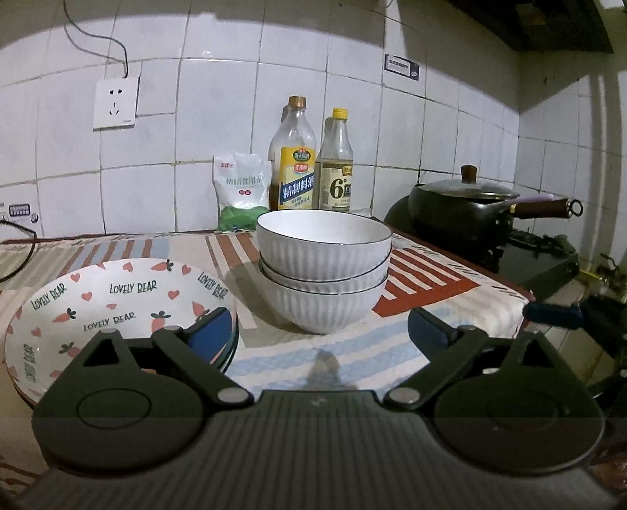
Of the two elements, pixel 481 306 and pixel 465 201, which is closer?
pixel 481 306

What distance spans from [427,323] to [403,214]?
0.608m

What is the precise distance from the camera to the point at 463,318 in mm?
293

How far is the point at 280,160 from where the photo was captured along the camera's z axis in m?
0.528

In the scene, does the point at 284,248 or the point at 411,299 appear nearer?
the point at 284,248

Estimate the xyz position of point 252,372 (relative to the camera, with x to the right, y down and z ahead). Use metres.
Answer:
(-0.049, 0.101, 0.206)

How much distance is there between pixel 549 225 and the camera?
34.29 inches

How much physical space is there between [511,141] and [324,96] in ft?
2.794

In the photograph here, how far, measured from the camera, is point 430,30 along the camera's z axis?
62.6cm

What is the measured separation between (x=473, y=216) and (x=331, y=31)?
49.7cm

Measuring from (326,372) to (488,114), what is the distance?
1013 millimetres

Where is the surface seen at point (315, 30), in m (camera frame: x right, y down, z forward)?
(-0.002, -0.455, 0.510)

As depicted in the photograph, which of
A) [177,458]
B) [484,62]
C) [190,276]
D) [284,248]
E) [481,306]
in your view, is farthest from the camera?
[484,62]

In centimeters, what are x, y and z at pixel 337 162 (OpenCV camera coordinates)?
(4.2, -15.8, 56.8)

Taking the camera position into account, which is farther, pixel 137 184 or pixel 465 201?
pixel 465 201

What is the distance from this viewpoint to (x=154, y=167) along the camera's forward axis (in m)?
0.473

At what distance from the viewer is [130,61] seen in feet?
1.243

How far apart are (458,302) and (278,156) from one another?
39.9cm

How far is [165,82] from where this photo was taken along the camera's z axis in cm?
42.8

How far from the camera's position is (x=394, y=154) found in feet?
2.295

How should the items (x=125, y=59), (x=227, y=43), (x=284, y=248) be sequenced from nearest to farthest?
(x=284, y=248)
(x=125, y=59)
(x=227, y=43)

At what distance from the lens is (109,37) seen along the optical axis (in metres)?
0.336

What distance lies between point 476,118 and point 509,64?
1.265 feet
